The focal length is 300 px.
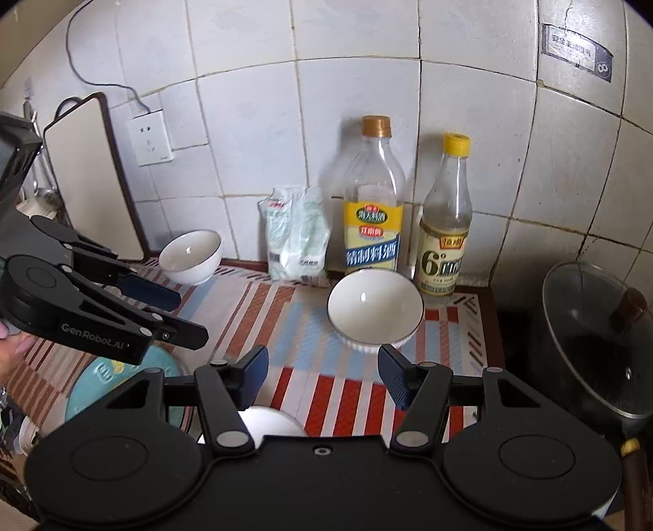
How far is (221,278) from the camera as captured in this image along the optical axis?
51.9cm

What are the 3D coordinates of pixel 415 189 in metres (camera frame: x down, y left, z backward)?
(-0.130, -0.129, -0.393)

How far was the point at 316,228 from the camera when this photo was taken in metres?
0.445

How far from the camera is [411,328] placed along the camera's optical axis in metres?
0.349

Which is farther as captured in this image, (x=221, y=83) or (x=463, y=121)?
(x=221, y=83)

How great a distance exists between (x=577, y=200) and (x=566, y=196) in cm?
2.3

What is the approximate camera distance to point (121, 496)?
0.110 feet

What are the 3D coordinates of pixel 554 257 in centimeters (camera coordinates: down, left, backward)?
(-4.3, -38.1, -38.9)

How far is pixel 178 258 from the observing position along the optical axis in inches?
20.31

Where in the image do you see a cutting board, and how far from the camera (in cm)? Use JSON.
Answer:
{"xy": [94, 175], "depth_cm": 45.3}

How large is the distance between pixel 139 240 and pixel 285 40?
45.6 cm

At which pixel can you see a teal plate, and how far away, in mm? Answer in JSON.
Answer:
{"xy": [104, 383], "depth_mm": 330}

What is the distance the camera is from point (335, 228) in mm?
454

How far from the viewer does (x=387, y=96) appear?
12.38 inches

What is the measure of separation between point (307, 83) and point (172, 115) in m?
0.224

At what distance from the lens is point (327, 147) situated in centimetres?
38.1

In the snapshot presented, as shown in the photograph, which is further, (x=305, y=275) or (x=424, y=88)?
(x=305, y=275)

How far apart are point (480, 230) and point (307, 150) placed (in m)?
0.275

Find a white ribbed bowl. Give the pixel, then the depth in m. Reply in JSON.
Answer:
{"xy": [375, 307], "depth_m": 0.404}
